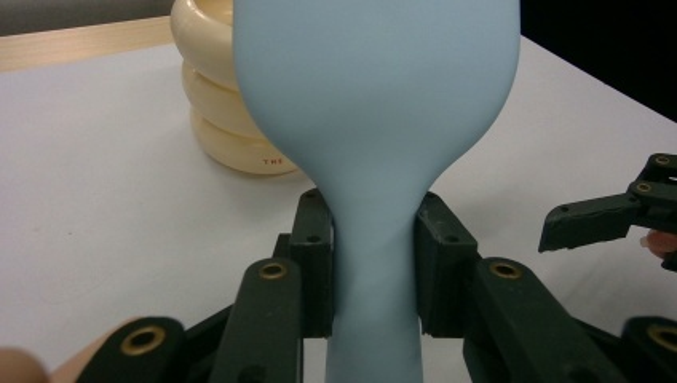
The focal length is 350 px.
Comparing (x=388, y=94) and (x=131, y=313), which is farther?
(x=131, y=313)

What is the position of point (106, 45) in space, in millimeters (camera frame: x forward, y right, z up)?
(348, -235, 148)

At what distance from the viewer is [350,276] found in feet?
0.29

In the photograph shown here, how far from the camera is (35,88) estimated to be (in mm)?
267

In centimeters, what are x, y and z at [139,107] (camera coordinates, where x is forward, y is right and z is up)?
(27.2, -15.7, 6.6)

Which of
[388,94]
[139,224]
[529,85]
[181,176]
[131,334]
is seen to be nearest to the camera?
[131,334]

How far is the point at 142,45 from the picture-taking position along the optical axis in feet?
1.17

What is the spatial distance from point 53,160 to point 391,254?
247mm

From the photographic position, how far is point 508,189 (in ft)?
0.93

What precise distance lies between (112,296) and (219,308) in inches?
2.17

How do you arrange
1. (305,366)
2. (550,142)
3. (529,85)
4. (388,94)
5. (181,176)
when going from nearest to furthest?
(388,94), (305,366), (181,176), (550,142), (529,85)

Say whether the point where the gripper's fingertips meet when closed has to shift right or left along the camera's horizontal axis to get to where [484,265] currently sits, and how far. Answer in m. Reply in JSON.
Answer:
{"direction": "right", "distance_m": 0.021}

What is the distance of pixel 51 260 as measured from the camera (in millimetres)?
185

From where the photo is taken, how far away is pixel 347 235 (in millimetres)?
91

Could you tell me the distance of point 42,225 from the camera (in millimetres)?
197

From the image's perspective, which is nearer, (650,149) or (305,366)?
(305,366)

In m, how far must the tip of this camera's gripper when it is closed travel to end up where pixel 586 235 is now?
0.12

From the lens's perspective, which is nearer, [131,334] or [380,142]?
[131,334]

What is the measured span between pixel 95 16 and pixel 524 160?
76.11 inches

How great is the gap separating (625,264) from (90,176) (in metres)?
0.38

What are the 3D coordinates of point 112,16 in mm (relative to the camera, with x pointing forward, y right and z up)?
(1578, -1039, 804)

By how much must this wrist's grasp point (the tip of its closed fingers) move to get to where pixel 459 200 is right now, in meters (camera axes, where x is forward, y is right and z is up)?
(0.152, 0.083, 0.001)

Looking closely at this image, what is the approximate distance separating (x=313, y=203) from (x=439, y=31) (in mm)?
53

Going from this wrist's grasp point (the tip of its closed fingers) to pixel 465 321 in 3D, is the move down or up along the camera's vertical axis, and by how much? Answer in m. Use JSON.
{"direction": "down", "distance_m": 0.022}

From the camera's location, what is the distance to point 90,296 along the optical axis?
0.18 metres

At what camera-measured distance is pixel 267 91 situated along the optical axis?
8.2cm
